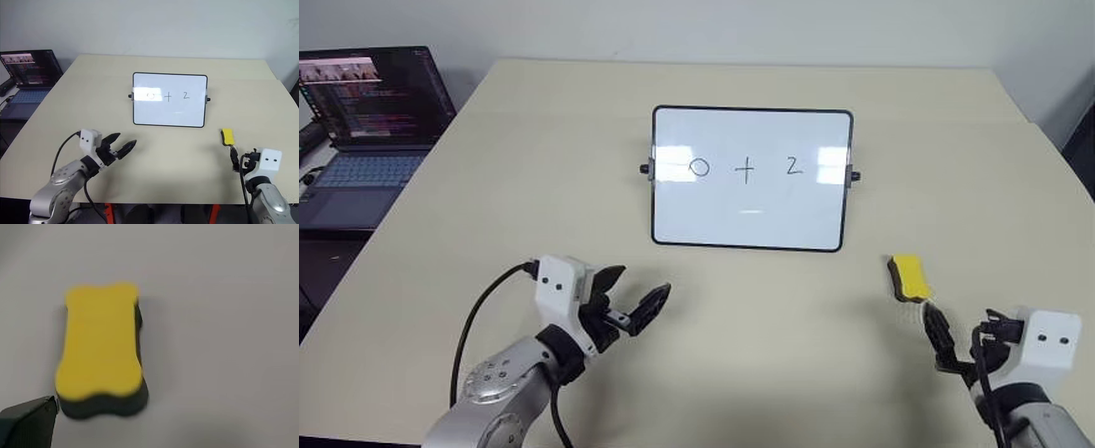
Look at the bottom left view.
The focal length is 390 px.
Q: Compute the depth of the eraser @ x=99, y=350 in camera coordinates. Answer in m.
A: 0.171 metres.
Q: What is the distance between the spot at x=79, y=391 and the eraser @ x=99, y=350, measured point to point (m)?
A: It comes to 0.022 metres.
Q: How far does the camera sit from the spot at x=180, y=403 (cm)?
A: That's 17.5 centimetres.
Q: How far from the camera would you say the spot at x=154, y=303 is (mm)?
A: Looks like 217 millimetres.
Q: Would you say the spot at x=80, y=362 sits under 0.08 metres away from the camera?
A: No
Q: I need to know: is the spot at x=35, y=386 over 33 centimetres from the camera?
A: No
